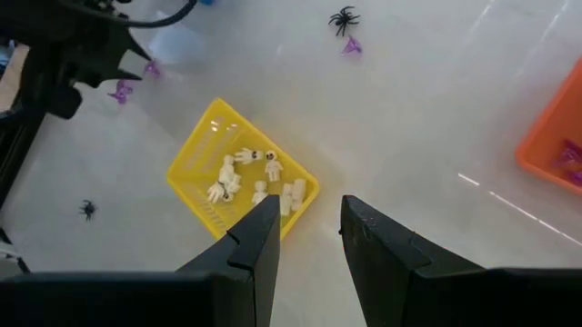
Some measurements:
Operator: Hit the orange basket at (540, 145) sideways toward the farthest side edge of the frame. Which way is that, left or right?
Robot: left
Operator: Which image half, left or right, should the arm drop a lid in so it is on the other side from the part of the orange basket at (540, 145)?
Robot: left
